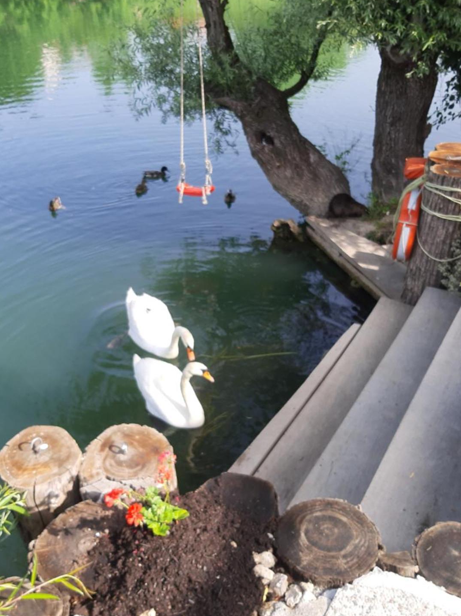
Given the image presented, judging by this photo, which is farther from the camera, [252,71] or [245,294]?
[252,71]

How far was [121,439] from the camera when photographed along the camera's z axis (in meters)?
3.82

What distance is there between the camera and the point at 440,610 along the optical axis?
251 cm

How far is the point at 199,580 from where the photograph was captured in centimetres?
275

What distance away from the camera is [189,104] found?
33.8 ft

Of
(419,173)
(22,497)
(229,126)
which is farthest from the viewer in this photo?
(229,126)

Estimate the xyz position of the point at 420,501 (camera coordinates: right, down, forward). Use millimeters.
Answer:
(1119, 1136, 3737)

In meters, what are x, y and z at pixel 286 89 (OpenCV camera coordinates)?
(0.93, -3.60, 10.18)

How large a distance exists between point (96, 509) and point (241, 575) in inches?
33.3

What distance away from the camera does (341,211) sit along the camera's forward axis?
9.49 metres

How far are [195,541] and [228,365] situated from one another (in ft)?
13.1

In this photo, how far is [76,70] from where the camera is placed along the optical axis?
18.2 m

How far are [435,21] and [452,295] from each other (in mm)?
3437

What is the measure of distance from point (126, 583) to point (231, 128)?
36.0ft

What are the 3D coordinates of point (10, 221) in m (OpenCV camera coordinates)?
(-3.57, -1.40, 10.10)

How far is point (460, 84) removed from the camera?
9.33 metres

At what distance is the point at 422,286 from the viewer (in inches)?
246

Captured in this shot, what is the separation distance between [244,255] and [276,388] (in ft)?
10.3

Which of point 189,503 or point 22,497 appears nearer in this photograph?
point 189,503

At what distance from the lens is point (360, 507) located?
3268mm

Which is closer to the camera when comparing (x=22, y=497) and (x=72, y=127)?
(x=22, y=497)

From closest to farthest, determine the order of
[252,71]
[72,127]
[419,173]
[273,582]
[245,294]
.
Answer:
[273,582] → [419,173] → [245,294] → [252,71] → [72,127]

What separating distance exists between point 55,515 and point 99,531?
2.77 feet
